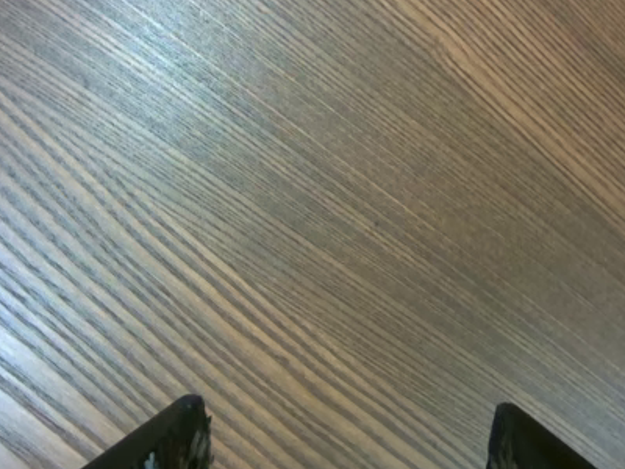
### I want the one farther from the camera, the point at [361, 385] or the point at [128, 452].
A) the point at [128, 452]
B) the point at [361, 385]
B

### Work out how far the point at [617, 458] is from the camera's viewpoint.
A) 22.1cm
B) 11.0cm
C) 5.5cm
A

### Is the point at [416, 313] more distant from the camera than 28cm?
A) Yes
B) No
B

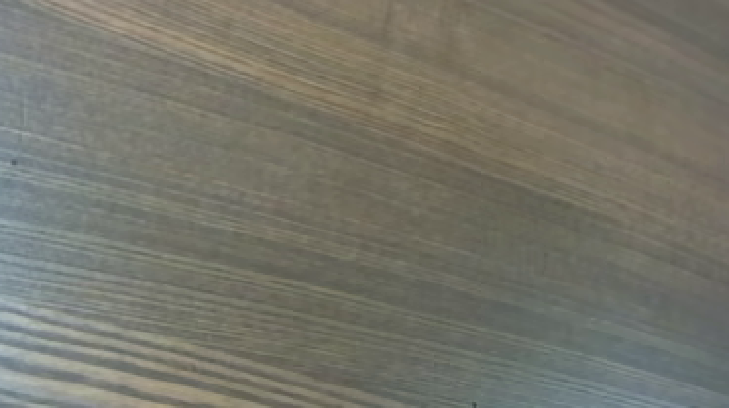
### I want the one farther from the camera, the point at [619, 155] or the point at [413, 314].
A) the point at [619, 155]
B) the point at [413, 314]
A

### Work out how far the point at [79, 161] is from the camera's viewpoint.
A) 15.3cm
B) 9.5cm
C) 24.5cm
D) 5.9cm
C

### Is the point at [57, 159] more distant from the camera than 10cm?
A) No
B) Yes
B

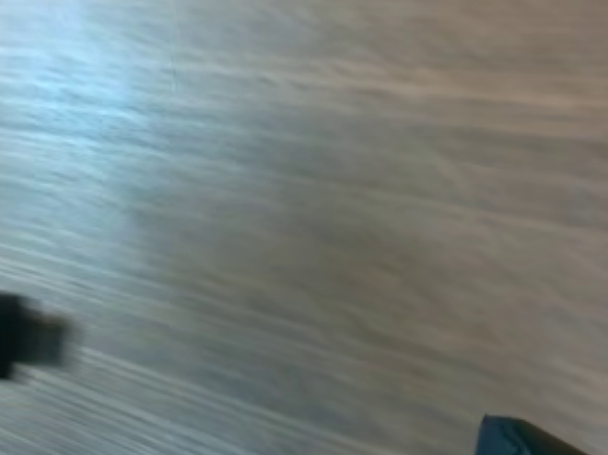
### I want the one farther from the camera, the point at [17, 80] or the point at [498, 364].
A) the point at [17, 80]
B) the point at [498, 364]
A

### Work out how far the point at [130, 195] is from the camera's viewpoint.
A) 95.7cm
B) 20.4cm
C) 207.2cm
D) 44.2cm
B

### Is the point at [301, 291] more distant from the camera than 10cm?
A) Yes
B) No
A

